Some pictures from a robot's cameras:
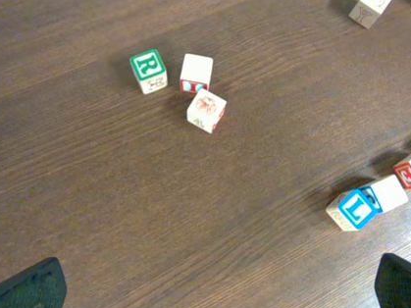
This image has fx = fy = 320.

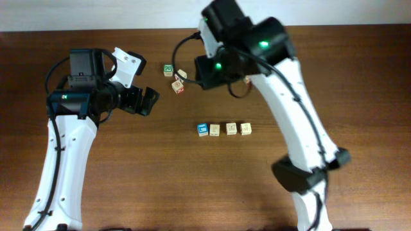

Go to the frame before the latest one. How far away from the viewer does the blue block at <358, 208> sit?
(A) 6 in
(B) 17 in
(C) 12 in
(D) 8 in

(C) 12 in

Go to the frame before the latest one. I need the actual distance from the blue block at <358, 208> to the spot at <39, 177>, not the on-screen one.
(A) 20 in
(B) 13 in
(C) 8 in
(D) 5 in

(B) 13 in

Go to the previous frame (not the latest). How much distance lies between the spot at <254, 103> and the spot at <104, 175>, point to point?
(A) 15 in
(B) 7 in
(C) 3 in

(B) 7 in

